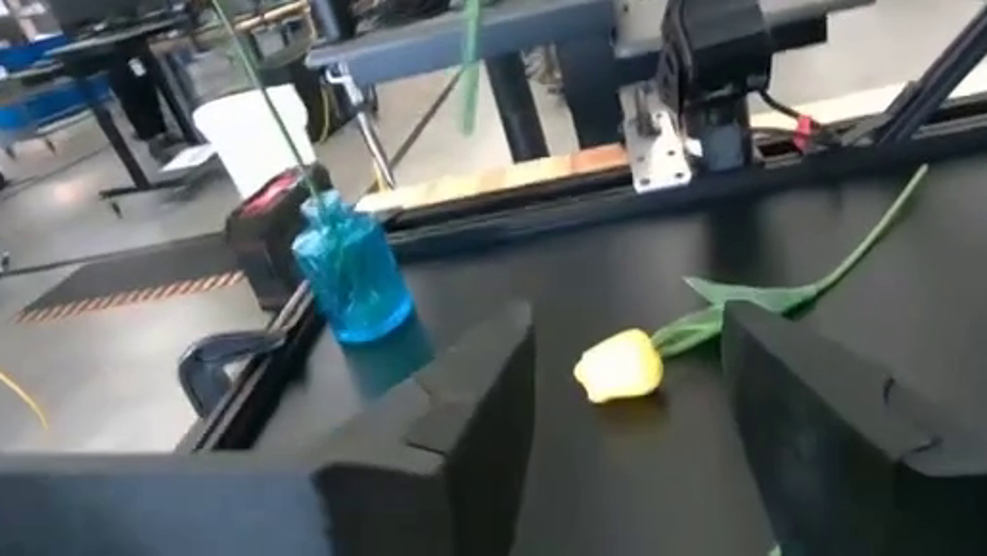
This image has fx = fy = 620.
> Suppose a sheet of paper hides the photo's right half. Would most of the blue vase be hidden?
No.
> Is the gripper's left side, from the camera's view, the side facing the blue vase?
Yes.
